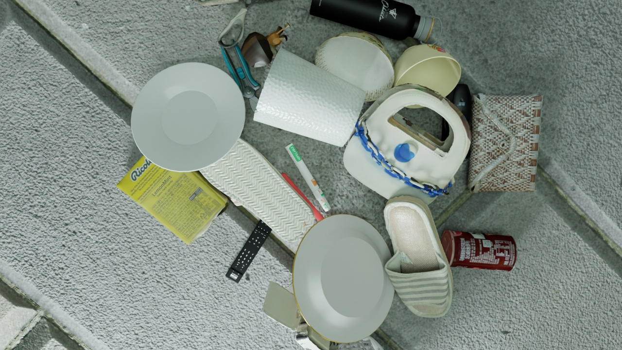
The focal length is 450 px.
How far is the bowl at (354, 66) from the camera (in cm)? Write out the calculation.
Edge pixels: (326, 40), (391, 87)
Actual span ≈ 13.9 cm
Apparent span = √((391 - 326)² + (87 - 40)²) = 80 px
Depth = focal length × actual span / apparent span = 450 × 13.9 / 80 = 78.2 cm
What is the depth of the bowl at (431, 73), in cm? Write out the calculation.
Edge pixels: (394, 70), (461, 70)
Actual span ≈ 11.7 cm
Apparent span = 461 - 394 = 67 px
Depth = focal length × actual span / apparent span = 450 × 11.7 / 67 = 78.6 cm
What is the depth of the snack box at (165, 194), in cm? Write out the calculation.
Edge pixels: (134, 164), (210, 225)
Actual span ≈ 18.4 cm
Apparent span = √((210 - 134)² + (225 - 164)²) = 97 px
Depth = focal length × actual span / apparent span = 450 × 18.4 / 97 = 85.4 cm
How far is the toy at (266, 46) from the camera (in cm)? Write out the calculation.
Edge pixels: (241, 51), (287, 39)
Actual span ≈ 8.4 cm
Apparent span = √((287 - 241)² + (51 - 39)²) = 48 px
Depth = focal length × actual span / apparent span = 450 × 8.4 / 48 = 78.8 cm
